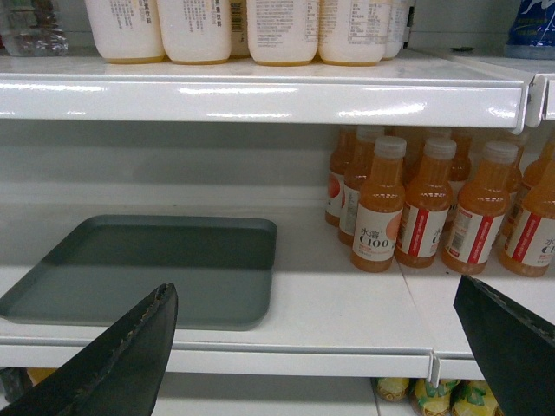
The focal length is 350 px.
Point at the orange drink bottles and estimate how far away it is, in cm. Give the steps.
Position in the image: (425, 212)
Edges: (415, 267), (439, 136)
Apparent size = sqrt((439 - 415)**2 + (267 - 136)**2) = 133 px
Physical size ~ 19.4 cm
Depth = focal length * physical size / apparent size = 350 * 19.4 / 133 = 51.1 cm
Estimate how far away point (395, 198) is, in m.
0.471
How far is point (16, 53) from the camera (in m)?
0.384
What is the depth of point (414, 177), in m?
0.494
